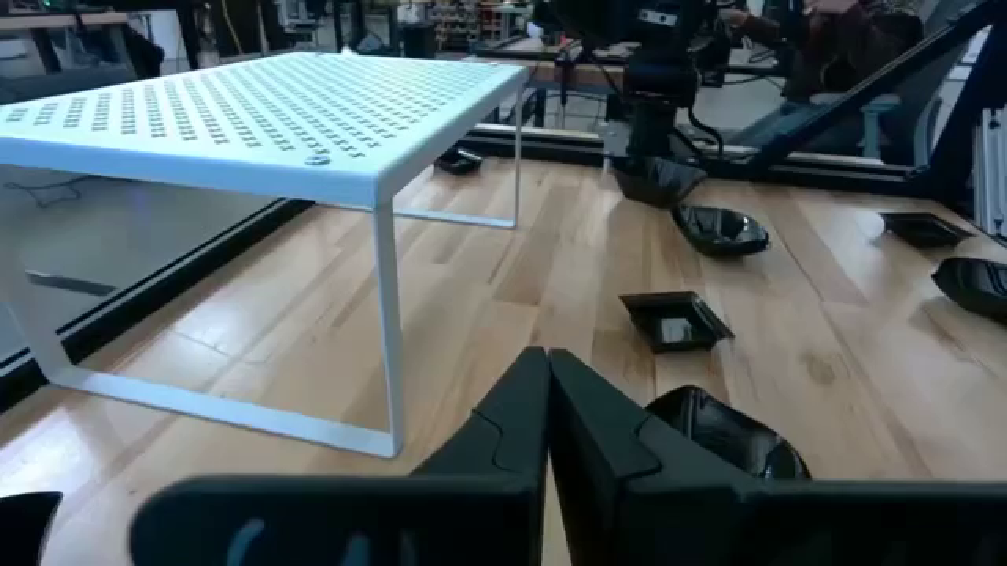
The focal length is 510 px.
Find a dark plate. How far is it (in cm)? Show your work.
Location: (726, 235)
Edges: (682, 231), (767, 231)
Size in the image = 767 - 682 = 85 px
Physical size ~ 7.6 cm
Distance = focal length * physical size / size in the image = 510 * 7.6 / 85 = 45.6 cm
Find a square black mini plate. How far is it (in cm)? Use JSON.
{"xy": [677, 323], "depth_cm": 36.4}
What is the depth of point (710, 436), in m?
0.253
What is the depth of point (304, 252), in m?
0.459
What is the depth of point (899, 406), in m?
0.310
